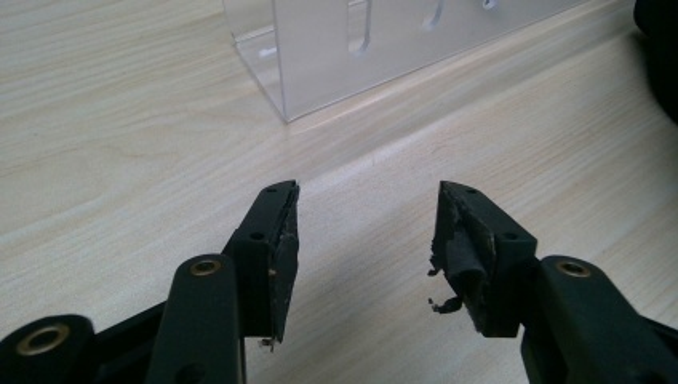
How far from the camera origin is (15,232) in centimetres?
13.4

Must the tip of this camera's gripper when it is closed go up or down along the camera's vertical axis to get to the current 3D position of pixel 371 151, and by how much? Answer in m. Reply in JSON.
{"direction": "up", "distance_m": 0.027}

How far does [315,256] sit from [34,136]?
0.457 ft

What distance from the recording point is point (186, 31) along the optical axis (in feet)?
0.640

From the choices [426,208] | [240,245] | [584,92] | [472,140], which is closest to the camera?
[240,245]

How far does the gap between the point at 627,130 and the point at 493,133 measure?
74mm

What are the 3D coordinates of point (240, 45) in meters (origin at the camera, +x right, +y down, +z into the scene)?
(-0.054, -0.081, 0.190)

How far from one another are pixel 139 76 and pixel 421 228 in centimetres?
15.9

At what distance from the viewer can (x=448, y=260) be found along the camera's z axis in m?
0.086

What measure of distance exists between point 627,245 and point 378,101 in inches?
5.04

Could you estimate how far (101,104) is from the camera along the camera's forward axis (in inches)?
6.55

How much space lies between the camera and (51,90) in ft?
0.554

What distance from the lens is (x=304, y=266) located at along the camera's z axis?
135 millimetres

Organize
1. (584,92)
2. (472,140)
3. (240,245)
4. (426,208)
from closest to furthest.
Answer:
1. (240,245)
2. (426,208)
3. (472,140)
4. (584,92)

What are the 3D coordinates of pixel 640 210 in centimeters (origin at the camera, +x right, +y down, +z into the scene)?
(13.7, 0.8, 15.6)

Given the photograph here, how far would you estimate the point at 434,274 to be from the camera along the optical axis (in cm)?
13.6

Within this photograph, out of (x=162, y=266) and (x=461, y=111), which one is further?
(x=461, y=111)

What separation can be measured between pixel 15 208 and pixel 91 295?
0.053 metres

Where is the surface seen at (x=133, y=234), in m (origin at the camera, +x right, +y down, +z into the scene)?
(-0.081, 0.017, 0.136)

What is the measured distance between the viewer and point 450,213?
3.73 inches

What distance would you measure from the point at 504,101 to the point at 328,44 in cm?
10.3

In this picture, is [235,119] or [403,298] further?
[235,119]

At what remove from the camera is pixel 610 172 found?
166mm

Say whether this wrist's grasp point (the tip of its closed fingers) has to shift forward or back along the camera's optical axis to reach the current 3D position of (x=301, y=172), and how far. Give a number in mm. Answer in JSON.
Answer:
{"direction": "forward", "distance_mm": 41}

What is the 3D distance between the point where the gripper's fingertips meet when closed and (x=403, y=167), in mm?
54

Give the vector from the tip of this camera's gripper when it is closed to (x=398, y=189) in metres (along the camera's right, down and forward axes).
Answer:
(0.017, -0.009, 0.040)

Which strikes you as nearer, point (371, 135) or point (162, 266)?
point (162, 266)
